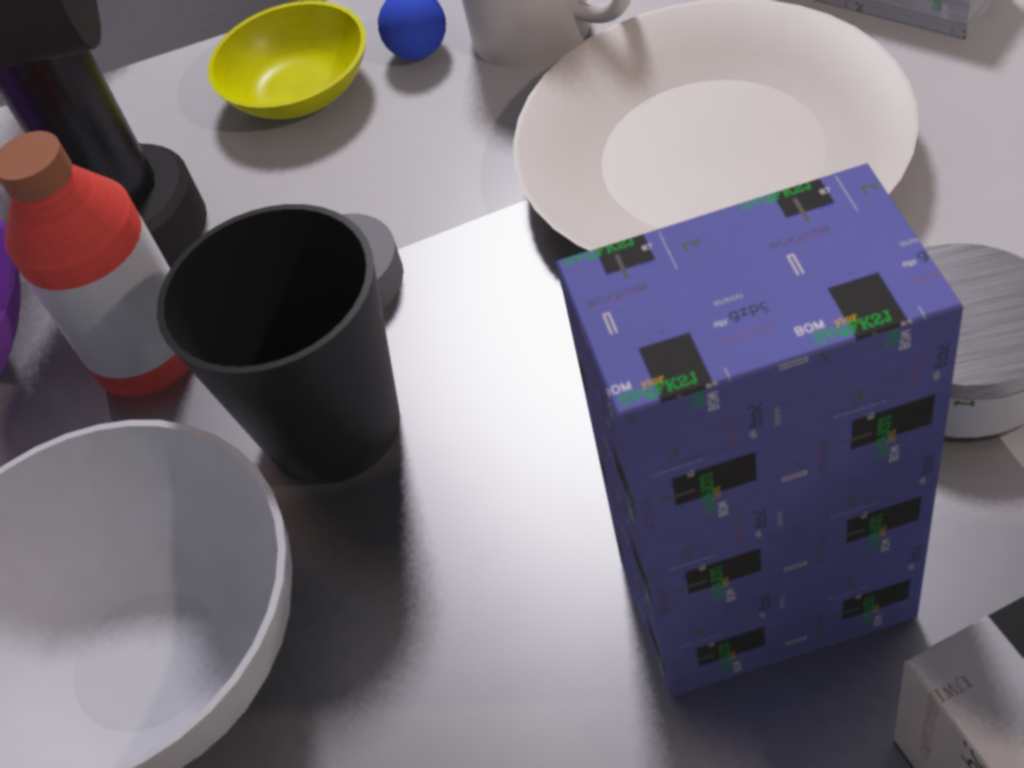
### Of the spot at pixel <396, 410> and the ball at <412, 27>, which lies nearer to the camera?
The spot at pixel <396, 410>.

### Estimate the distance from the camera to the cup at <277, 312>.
23.3 in.

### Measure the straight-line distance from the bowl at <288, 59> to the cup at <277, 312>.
9.9 in.

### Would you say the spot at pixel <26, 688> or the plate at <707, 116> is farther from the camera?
The plate at <707, 116>.

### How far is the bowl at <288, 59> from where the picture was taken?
30.7 in.

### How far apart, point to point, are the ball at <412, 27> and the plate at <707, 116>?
7.0 in.

